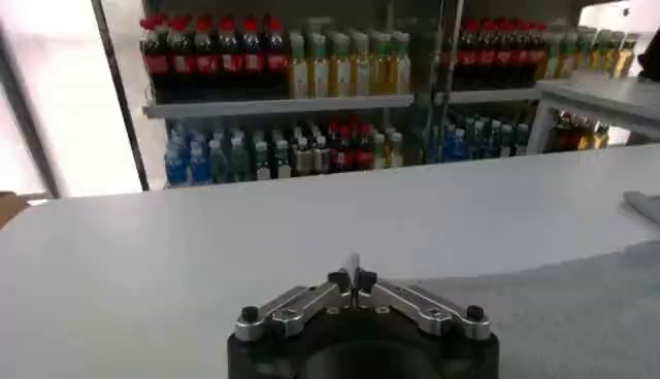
> Which is closer: pixel column 405, row 34, pixel column 402, row 212?
A. pixel column 402, row 212 B. pixel column 405, row 34
A.
> Which is closer: pixel column 216, row 304, pixel column 244, row 194?
A. pixel column 244, row 194 B. pixel column 216, row 304
B.
> Which is closer: pixel column 163, row 340, pixel column 393, row 240?
A. pixel column 163, row 340 B. pixel column 393, row 240
A.
